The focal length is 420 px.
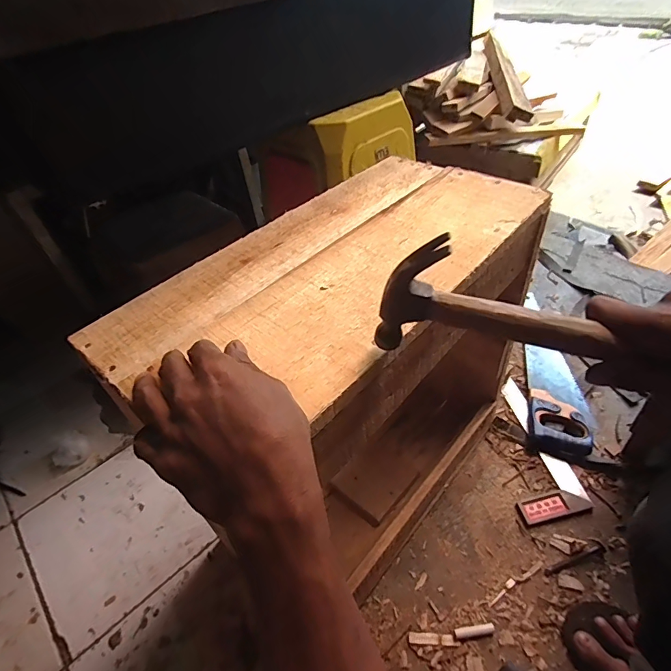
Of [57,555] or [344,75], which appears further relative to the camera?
[344,75]

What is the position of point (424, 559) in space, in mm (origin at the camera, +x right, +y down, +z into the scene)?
(143, 357, 667)

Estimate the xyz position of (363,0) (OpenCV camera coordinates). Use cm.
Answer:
(4.8, -57.9, 72.6)

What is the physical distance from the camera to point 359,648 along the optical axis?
0.23m

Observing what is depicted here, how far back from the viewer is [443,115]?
143.9 centimetres

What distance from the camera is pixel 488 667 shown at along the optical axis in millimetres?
560

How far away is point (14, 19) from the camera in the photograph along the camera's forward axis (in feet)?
1.65

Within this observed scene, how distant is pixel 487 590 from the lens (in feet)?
2.05

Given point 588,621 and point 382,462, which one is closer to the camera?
point 588,621

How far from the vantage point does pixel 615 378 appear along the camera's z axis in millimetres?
293

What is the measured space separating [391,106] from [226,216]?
0.44m

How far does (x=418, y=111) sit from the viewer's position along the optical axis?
4.954ft

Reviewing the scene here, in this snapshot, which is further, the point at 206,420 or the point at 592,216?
the point at 592,216

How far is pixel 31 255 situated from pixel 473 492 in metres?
1.43

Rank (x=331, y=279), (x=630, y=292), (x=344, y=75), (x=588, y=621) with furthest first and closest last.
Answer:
(x=630, y=292) > (x=344, y=75) > (x=588, y=621) > (x=331, y=279)

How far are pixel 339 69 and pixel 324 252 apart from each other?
0.55m

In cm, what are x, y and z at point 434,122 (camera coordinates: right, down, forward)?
(34.6, -74.2, 145.2)

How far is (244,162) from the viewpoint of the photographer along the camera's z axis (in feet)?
4.12

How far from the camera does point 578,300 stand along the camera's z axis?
1.01 meters

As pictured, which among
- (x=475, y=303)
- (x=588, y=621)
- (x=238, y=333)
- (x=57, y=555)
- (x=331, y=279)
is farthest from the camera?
(x=57, y=555)

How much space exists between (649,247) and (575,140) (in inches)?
30.38

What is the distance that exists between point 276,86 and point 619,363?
31.02 inches

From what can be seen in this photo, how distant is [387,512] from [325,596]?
0.50m
